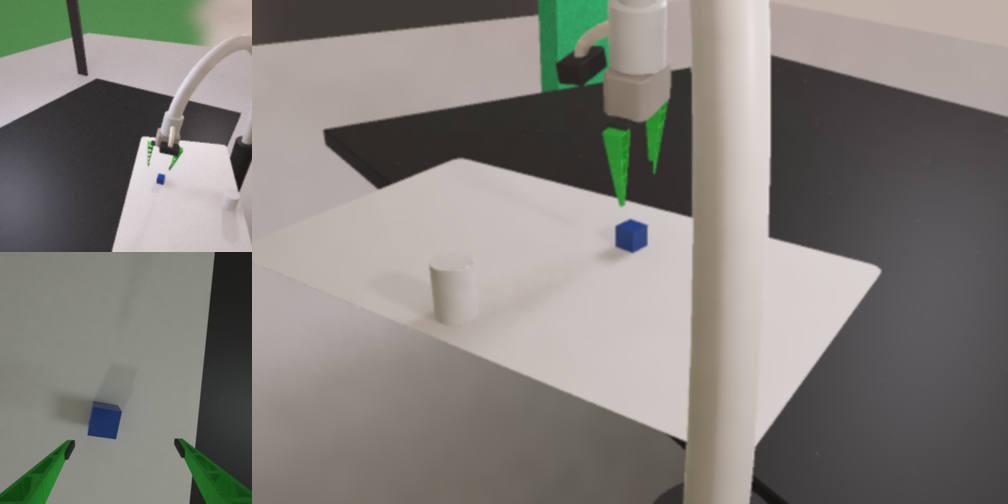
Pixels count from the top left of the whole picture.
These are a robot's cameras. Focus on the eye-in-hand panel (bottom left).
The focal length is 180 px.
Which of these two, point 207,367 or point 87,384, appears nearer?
point 87,384

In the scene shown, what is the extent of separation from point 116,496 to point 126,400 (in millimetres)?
111

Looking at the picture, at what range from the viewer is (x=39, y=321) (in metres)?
0.18

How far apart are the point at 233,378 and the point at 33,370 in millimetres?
226

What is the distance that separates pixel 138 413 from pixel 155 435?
33 mm

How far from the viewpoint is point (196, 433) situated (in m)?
0.22

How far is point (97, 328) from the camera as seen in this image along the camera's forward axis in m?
0.19

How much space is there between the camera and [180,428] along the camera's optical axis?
8.47 inches

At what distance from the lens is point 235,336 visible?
0.22 metres

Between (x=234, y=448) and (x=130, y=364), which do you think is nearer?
(x=130, y=364)

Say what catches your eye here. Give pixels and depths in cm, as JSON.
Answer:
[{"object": "cube", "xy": [104, 420], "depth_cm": 17.0}]

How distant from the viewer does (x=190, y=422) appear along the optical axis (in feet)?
0.71

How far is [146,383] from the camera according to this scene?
0.667 feet

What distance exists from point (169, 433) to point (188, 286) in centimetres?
16.8

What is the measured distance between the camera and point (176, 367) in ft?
0.68

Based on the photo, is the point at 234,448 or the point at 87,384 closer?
the point at 87,384

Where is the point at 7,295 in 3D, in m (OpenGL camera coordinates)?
(-0.111, 0.077, -0.172)

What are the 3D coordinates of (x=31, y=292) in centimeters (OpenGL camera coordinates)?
(-9.0, 8.1, -17.5)
